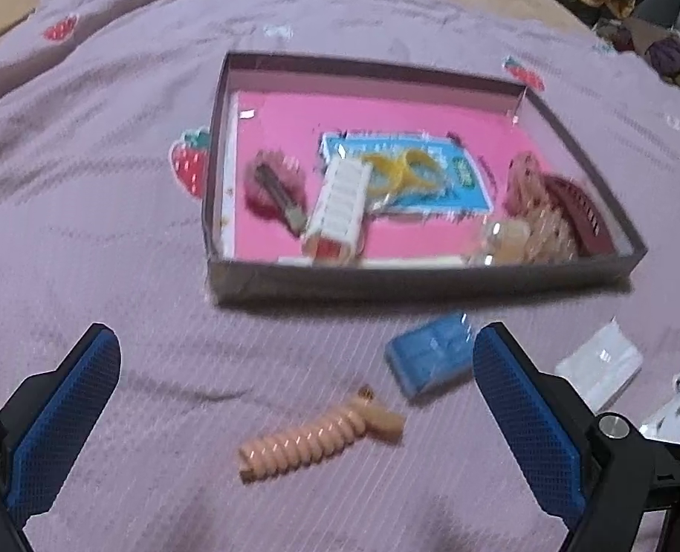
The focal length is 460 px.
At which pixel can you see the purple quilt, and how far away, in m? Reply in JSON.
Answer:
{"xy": [70, 218], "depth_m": 0.253}

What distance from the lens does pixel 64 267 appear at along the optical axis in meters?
0.23

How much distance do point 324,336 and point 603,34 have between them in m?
1.79

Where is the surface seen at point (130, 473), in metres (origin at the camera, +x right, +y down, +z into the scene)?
(-0.091, 0.094, 0.179)

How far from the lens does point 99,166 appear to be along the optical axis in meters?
0.28

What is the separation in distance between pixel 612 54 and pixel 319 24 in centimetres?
57.3

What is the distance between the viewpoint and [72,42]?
0.36 m

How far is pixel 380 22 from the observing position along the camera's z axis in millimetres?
522

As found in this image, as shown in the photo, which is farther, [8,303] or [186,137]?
[186,137]

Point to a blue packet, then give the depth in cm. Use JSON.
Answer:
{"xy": [432, 352], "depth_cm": 22.6}

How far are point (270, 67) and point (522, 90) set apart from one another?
257mm

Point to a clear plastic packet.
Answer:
[600,366]

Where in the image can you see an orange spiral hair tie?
[320,443]

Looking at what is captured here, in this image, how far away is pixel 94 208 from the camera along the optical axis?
0.854 ft

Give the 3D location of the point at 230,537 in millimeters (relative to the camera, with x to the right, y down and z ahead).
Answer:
(-44, 116, 173)

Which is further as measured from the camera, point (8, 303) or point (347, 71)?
point (347, 71)

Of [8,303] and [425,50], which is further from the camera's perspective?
[425,50]

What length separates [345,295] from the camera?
0.25 meters

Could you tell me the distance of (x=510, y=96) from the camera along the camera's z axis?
1.380ft

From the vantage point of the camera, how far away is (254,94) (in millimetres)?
369

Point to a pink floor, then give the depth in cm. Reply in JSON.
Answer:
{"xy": [279, 238], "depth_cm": 27.8}

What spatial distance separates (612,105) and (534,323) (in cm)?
43.1
